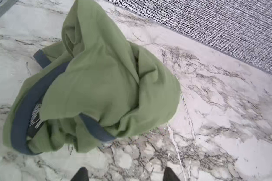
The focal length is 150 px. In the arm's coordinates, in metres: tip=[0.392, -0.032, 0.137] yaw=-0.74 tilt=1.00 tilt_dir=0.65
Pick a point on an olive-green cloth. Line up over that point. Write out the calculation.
Olive-green cloth: at (101, 85)
Going straight down, the gripper lands at: (97, 178)
Offset right in the image ≈ -0.014 m (as if seen from straight overhead; perspective puts the point's pixel right of the landing spot)
Offset up in the image ≈ 0.079 m
Image right, in the arm's axes = (cos(yaw), sin(yaw)) = (cos(-0.74), sin(-0.74)) = (0.738, -0.674)
Image up, in the arm's axes = (-sin(yaw), cos(yaw)) = (0.674, 0.738)
Move = offset right * image right + offset up * image up = -0.014 * (0.738, -0.674) + 0.079 * (0.674, 0.738) = (0.043, 0.068) m
New position = tip + move = (0.392, -0.032) + (0.043, 0.068) = (0.435, 0.036) m
Length of the move = sqrt(0.043^2 + 0.068^2) = 0.080 m
Lined up before moving (within 0.02 m)? 0.080 >= 0.02, so no
